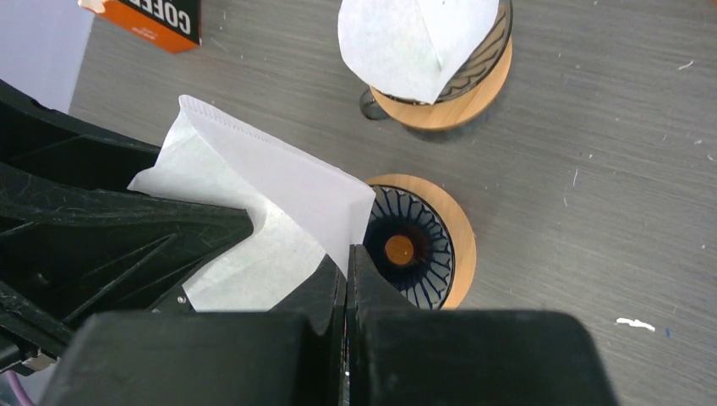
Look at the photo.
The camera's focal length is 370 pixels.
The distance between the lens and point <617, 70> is 35.4cm.
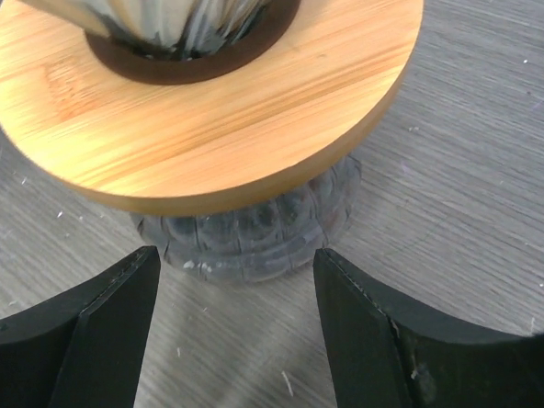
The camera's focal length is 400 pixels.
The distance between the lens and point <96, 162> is 8.8cm.
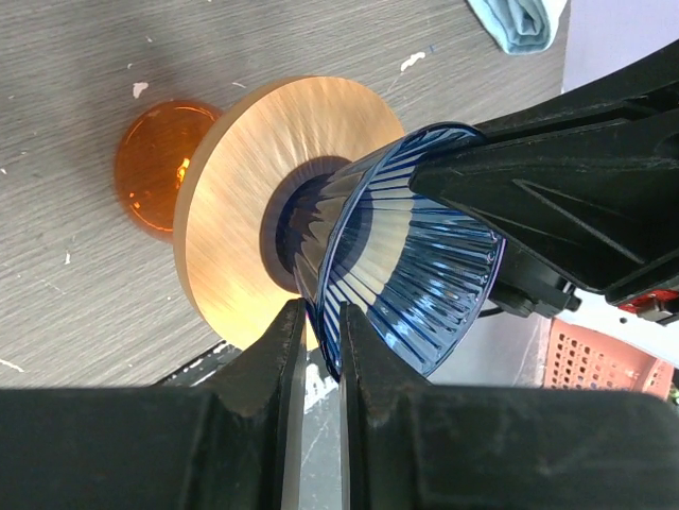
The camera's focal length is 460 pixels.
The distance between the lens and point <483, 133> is 15.4cm.
